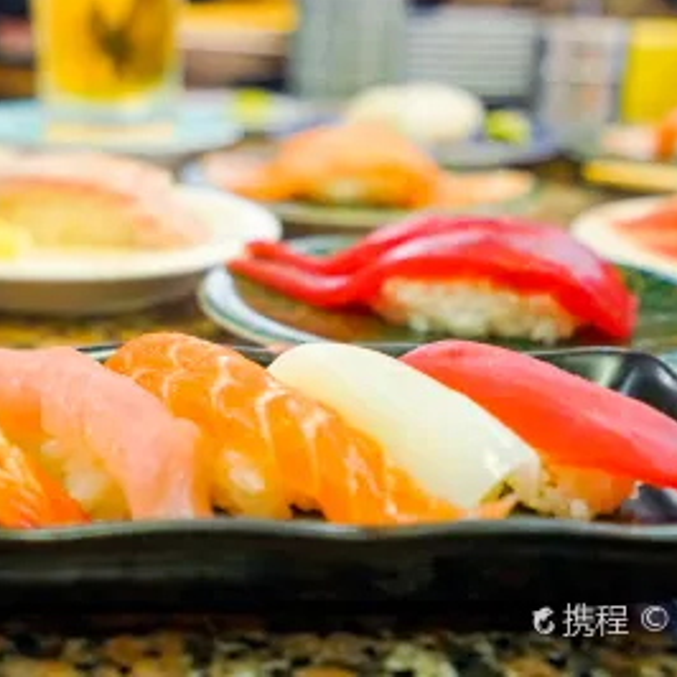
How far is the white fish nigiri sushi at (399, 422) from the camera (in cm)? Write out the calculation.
Opposite edges: (305, 343), (500, 490)
True span ≈ 5.7 cm
Span in the image = √((500 − 305)² + (490 − 343)²) = 244 px
Focal length ≈ 1650 px
Depth = focal length × true span ÷ span in the image = 1650 × 5.7 ÷ 244 = 38.5 cm
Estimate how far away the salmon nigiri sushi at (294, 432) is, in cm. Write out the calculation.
Opposite edges: (139, 335), (440, 519)
True span ≈ 8.0 cm
Span in the image = √((440 − 139)² + (519 − 335)²) = 353 px
Depth = focal length × true span ÷ span in the image = 1650 × 8.0 ÷ 353 = 37.4 cm
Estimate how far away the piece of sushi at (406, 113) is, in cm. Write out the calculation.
Opposite edges: (361, 91), (481, 129)
True span ≈ 6.5 cm
Span in the image = √((481 − 361)² + (129 − 91)²) = 126 px
Depth = focal length × true span ÷ span in the image = 1650 × 6.5 ÷ 126 = 85.1 cm
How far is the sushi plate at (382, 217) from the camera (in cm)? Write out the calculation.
Opposite edges: (179, 179), (539, 188)
True span ≈ 14.6 cm
Span in the image = √((539 − 179)² + (188 − 179)²) = 360 px
Depth = focal length × true span ÷ span in the image = 1650 × 14.6 ÷ 360 = 66.9 cm
